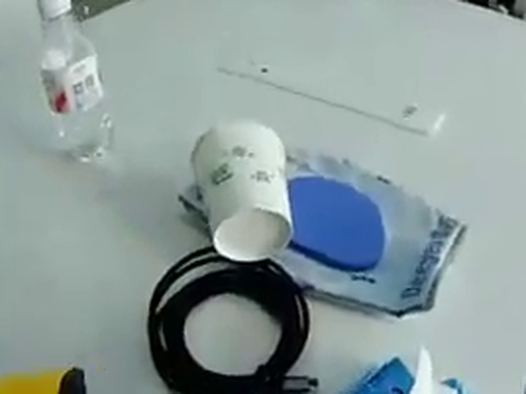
(1) Hey, how wide's the cup? In inches, please. Answer in JSON.
Solution: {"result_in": 2.3}
(2) Of the two, the cup and the bottle, which one is farther back? Answer in JSON.
Solution: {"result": "bottle"}
(3) how long is the cup
In inches, please. Answer in JSON.
Solution: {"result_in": 4.1}
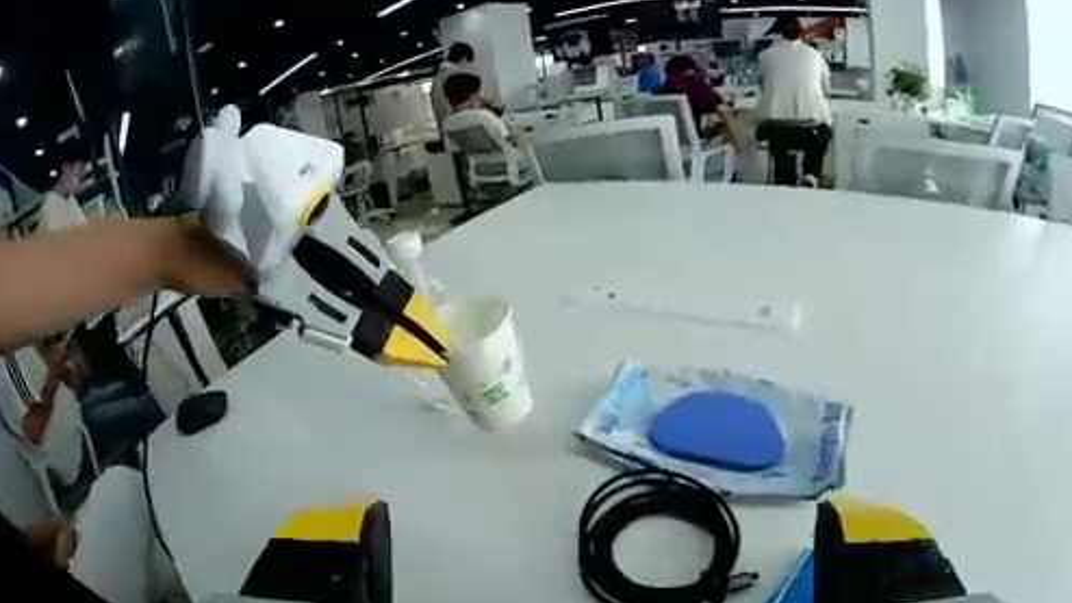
(4) Hey, how wide's the paper cup? In inches, please. Answer in JSON.
Solution: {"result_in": 2.4}
(5) Of the two, the paper cup and the black mouse, which one is farther back? Answer in JSON.
Solution: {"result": "black mouse"}
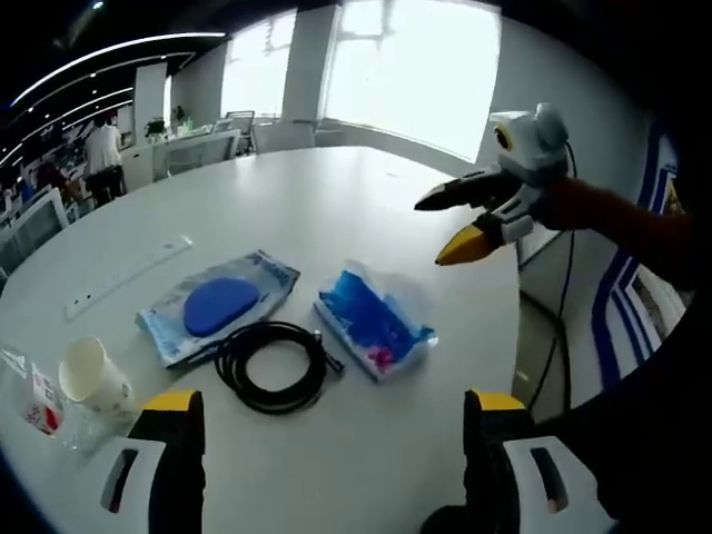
(6) Hey, how wide's the blue tissue pack seen at (374, 310)? In inches, please. Answer in JSON.
Solution: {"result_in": 5.8}
